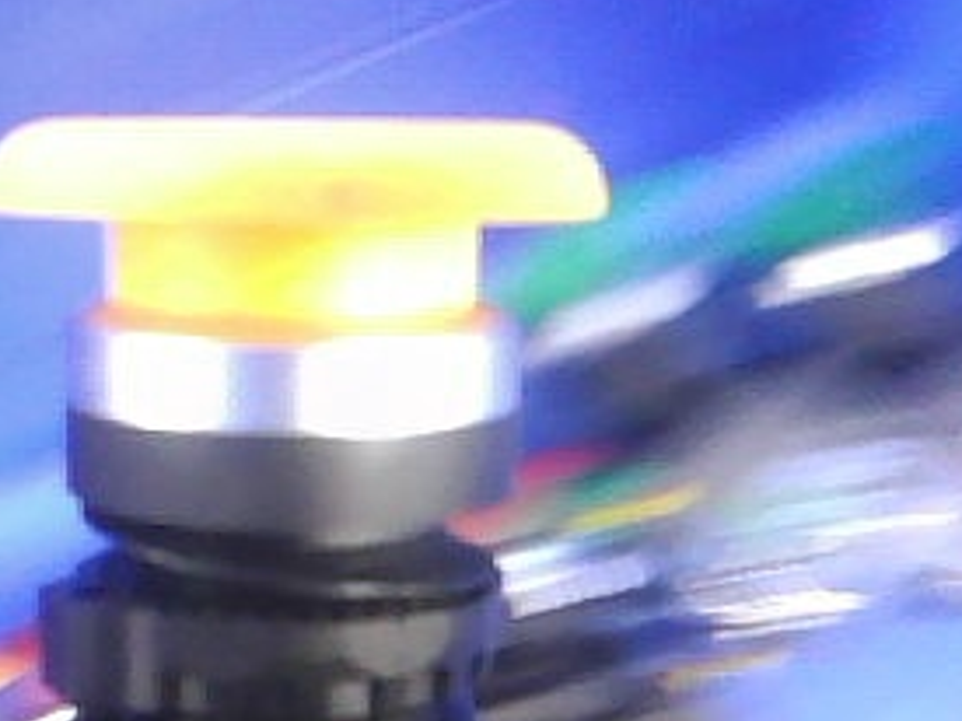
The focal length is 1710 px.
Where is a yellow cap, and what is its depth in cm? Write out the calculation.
Position in the image: (288, 229)
Opposite edges: (293, 117), (293, 337)
Apparent size = 337 − 117 = 220 px
True size ≈ 1.2 cm
Depth = focal length × true size ÷ apparent size = 1710 × 1.2 ÷ 220 = 9.3 cm
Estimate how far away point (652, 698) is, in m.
0.28
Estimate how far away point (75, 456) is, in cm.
10.1
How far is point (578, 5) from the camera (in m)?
0.29
